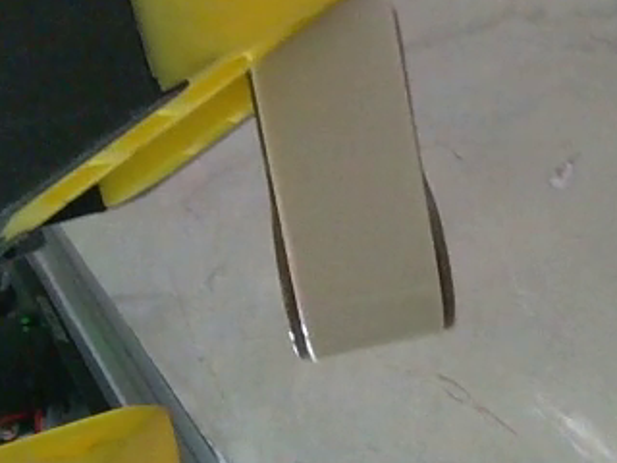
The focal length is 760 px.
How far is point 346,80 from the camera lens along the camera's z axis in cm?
10.6

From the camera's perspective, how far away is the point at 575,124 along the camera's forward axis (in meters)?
0.197

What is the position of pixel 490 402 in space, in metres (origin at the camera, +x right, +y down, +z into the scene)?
(0.052, 0.048, 0.214)

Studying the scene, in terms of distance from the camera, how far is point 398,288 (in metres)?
0.110

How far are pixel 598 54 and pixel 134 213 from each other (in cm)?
26.9

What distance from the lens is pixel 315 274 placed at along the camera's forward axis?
11.1 centimetres

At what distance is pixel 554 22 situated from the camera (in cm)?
20.5

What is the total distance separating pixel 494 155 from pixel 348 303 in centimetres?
12.3

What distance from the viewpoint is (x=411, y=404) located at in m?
0.238

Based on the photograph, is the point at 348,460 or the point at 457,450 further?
the point at 348,460

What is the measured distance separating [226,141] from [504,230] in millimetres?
158

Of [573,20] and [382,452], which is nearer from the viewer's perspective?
[573,20]

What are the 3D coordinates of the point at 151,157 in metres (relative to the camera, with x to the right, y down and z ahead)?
(-0.029, -0.014, 0.149)

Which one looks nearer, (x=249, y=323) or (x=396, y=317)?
(x=396, y=317)

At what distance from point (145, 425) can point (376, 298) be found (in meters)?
0.036

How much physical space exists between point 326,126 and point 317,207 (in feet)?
0.038

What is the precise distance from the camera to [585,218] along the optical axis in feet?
0.633

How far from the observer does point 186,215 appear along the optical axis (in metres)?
0.358

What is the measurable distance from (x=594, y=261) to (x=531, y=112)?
4.7 cm

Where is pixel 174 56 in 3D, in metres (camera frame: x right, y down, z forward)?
(-0.015, -0.020, 0.086)

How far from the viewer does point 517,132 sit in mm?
212

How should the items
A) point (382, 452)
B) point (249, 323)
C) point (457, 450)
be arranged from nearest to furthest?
point (457, 450), point (382, 452), point (249, 323)

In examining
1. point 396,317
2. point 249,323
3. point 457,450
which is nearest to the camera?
point 396,317
